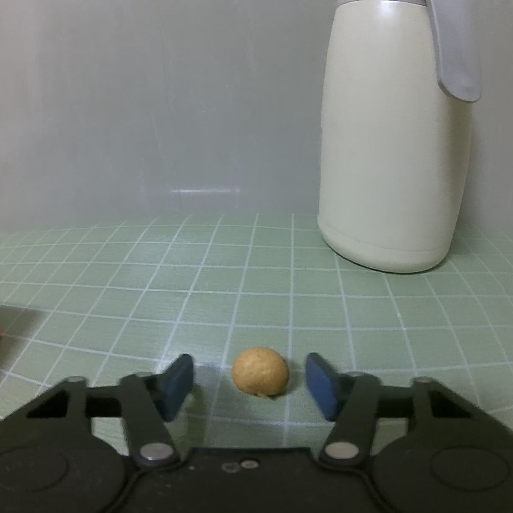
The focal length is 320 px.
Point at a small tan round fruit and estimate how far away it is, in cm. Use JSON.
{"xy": [259, 368], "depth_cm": 14.5}
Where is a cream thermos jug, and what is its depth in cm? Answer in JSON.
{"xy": [402, 82], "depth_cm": 15.5}
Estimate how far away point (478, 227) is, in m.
0.31
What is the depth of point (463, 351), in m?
0.17
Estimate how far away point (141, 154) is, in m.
0.35
